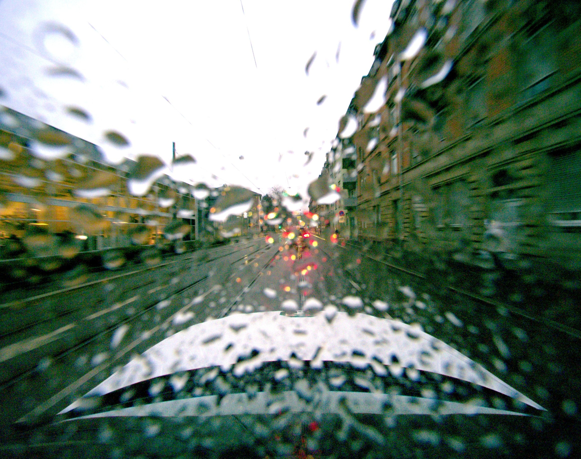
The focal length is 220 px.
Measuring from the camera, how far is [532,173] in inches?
244

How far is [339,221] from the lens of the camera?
2402 cm

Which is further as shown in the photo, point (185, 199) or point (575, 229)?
point (185, 199)

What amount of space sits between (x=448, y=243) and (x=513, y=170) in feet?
12.9

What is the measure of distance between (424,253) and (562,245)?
5964 mm

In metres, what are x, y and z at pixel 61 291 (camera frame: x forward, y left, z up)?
(5.83, 6.25, -1.69)

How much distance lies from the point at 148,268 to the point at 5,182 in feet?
76.7

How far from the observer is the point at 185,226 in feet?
83.3

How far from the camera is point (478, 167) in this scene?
8029 millimetres

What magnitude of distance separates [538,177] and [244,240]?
29.8 m

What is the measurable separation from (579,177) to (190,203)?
99.1 ft

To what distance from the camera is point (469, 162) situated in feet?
27.4

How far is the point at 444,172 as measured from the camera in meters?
9.93

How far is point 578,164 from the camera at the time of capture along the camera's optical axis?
5.43m

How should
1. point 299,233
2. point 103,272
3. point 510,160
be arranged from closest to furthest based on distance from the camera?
point 510,160 → point 103,272 → point 299,233

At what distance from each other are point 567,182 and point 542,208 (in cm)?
77

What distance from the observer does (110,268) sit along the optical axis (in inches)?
365

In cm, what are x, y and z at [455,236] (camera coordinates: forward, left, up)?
(947, -701, -36)

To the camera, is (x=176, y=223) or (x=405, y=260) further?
(x=176, y=223)

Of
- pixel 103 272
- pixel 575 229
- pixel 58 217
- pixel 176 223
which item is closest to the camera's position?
pixel 575 229

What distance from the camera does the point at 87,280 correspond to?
23.1ft

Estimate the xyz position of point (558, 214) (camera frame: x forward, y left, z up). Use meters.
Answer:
(6.03, -7.31, 0.38)

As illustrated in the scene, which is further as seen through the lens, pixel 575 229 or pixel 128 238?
pixel 128 238
